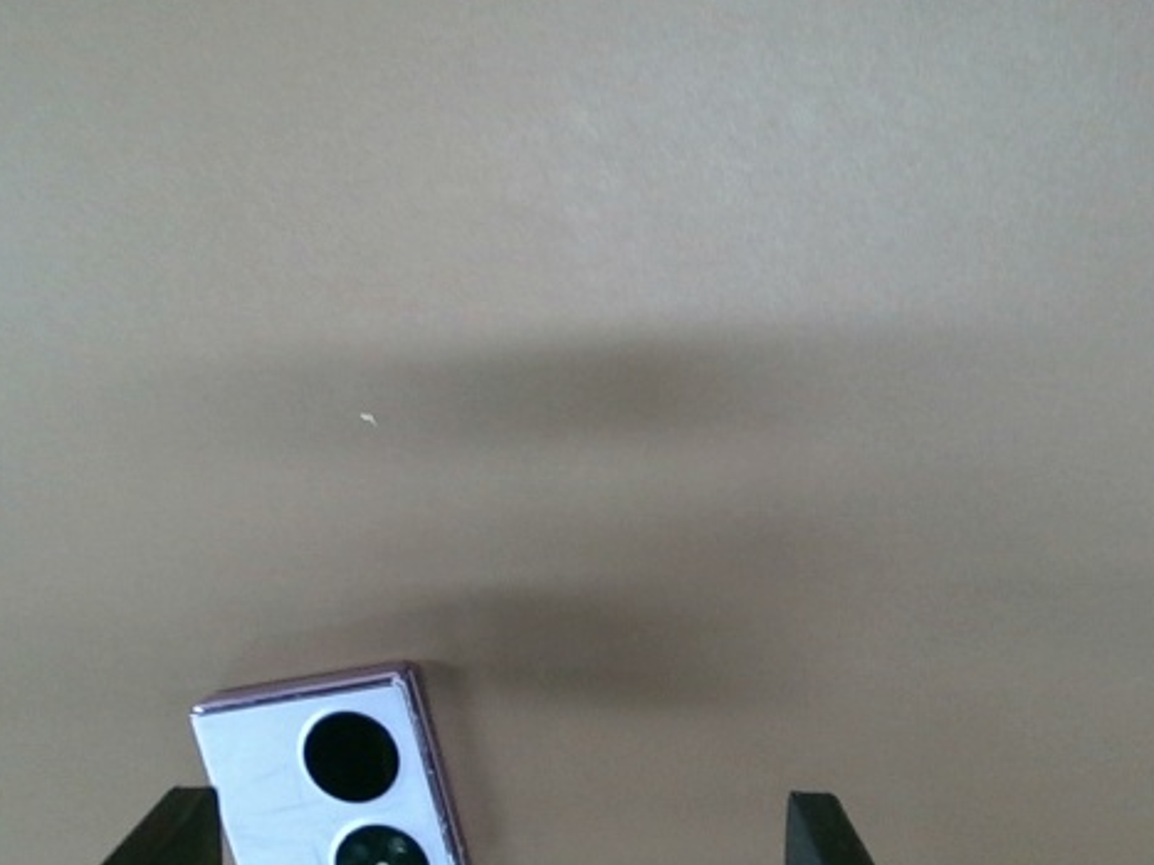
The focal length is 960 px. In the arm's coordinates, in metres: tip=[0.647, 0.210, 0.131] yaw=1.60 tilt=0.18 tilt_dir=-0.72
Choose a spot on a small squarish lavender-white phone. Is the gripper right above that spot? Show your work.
Small squarish lavender-white phone: at (324, 767)
Where the gripper would land: (587, 553)
Offset right in the picture ≈ -0.083 m
Offset up in the picture ≈ -0.067 m
Picture right, in the arm's axes = (cos(yaw), sin(yaw)) = (cos(1.60), sin(1.60)) = (-0.029, 1.000)
Picture up, in the arm's axes = (-sin(yaw), cos(yaw)) = (-1.000, -0.029)
Move = offset right × picture right + offset up × picture up = -0.083 × (-0.029, 1.000) + (-0.067) × (-1.000, -0.029) = (0.069, -0.081) m
New position = tip + move = (0.647, 0.210) + (0.069, -0.081) = (0.716, 0.129) m
Length of the move = √(0.069² + (-0.081)²) = 0.106 m
Lined up (within 0.02 m)? 0.106 ≥ 0.02, so no
